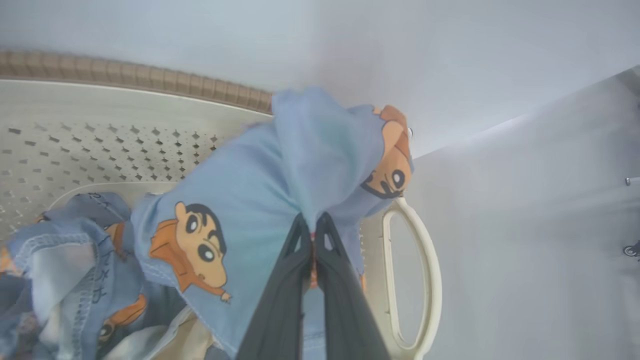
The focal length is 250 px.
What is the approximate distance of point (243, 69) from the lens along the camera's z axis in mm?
147

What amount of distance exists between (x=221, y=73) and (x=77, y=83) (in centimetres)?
7.9

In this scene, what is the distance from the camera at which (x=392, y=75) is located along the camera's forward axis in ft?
0.501

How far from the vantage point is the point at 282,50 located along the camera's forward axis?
0.434ft

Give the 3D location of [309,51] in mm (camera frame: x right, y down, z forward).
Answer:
(-6, -77, 132)

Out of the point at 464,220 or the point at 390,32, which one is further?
the point at 464,220

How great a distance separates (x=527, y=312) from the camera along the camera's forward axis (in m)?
0.422

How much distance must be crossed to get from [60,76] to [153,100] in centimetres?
4.5

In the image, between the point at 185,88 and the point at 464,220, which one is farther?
the point at 464,220

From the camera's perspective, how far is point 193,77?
0.475 ft

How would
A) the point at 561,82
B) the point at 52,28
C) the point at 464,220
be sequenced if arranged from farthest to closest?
the point at 464,220 → the point at 561,82 → the point at 52,28

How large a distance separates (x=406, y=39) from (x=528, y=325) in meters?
0.534

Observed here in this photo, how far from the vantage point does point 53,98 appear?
0.136m

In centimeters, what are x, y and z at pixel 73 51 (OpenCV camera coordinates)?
(-13.2, -7.6, 12.4)

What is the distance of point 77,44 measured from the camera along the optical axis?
0.394 ft

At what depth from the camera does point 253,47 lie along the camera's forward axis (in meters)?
0.129

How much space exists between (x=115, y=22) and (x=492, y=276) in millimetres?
537

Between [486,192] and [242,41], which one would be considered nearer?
[242,41]

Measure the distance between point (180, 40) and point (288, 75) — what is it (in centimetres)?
6.0

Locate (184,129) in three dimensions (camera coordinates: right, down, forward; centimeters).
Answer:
(-10.0, -4.7, 18.1)

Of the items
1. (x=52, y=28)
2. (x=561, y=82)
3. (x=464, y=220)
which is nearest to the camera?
(x=52, y=28)

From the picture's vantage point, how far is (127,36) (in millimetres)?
119

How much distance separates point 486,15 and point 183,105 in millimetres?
175
